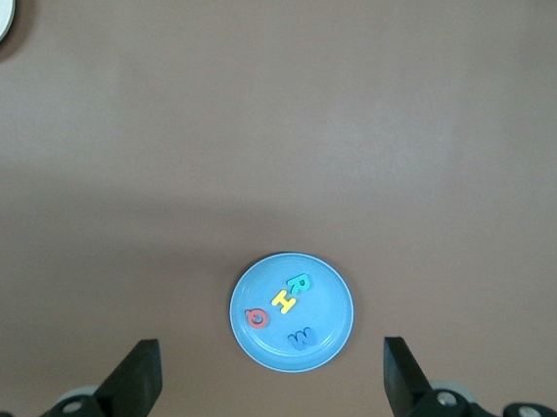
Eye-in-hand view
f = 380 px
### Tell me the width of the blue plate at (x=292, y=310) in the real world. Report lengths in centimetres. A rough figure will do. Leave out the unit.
20

